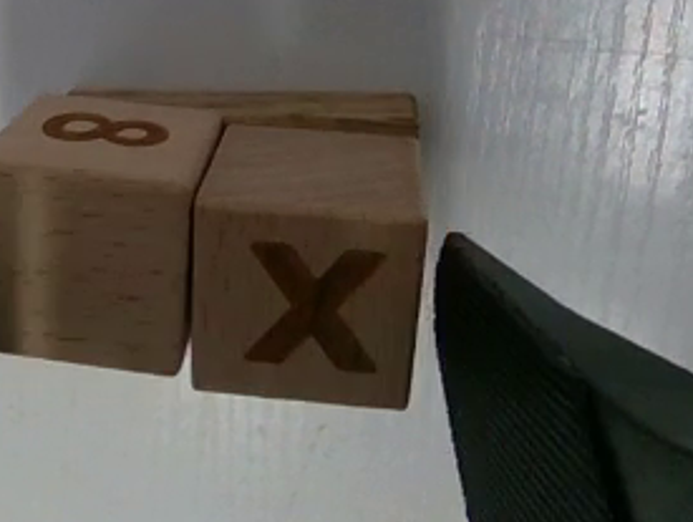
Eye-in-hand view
Question: Of the spot at pixel x=507, y=172 and the spot at pixel x=112, y=205, is the latter farther from the camera? (yes/no)
Answer: no

Question: In this picture, how far from the camera is the spot at pixel x=192, y=243 in centimeters?
Answer: 13.0 cm

Question: depth of the spot at pixel x=76, y=382
Measure in centimeters.
Answer: 19.3 cm

Question: Tell me how far into the scene the spot at pixel x=414, y=258 sits, measured from the camera. Measure in centimeters.
Answer: 12.9 cm

Question: How far away does the spot at pixel x=351, y=145 sit from the point where this was shot in centimeters?
Answer: 14.6 cm

